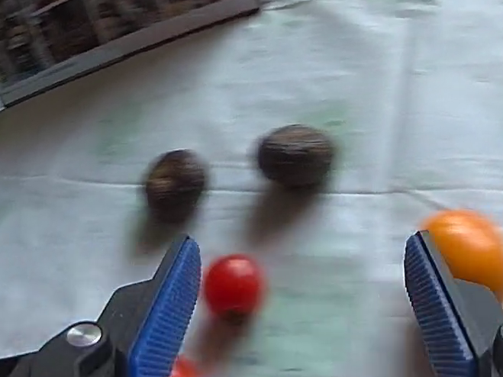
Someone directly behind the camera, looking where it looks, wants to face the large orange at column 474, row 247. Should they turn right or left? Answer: right
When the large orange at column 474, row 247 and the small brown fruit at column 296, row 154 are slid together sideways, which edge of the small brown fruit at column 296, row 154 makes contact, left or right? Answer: right
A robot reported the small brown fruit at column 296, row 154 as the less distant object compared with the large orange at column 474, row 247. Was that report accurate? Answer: no
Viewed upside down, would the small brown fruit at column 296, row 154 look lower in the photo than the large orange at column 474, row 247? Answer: yes
